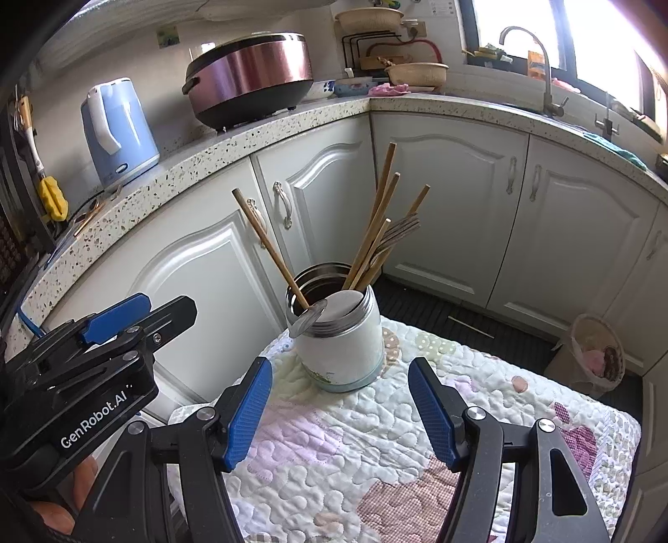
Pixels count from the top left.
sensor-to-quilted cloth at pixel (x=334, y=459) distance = 24.2 cm.
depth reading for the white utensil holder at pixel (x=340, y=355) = 24.5 cm.
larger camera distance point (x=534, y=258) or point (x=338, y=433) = Point (x=534, y=258).
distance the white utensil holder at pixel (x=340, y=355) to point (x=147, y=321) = 17.8 cm.
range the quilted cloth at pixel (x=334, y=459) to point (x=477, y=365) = 20.7 cm.
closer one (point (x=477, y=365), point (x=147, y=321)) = Point (x=147, y=321).
